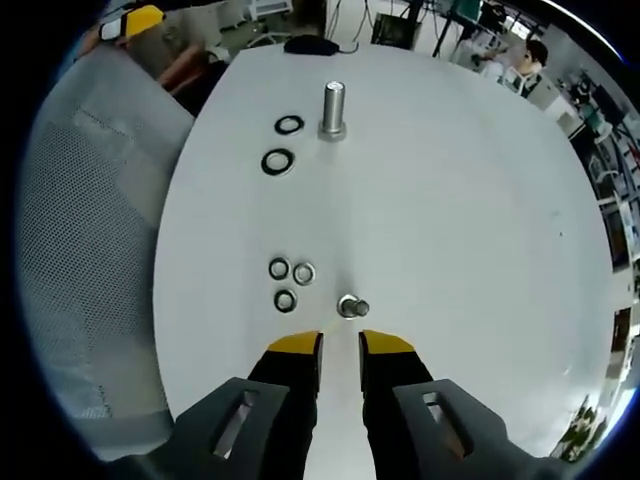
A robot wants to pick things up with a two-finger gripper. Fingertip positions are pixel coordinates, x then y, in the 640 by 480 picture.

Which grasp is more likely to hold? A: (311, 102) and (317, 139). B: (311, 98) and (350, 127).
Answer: B

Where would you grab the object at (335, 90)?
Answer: [[316, 98], [352, 123]]

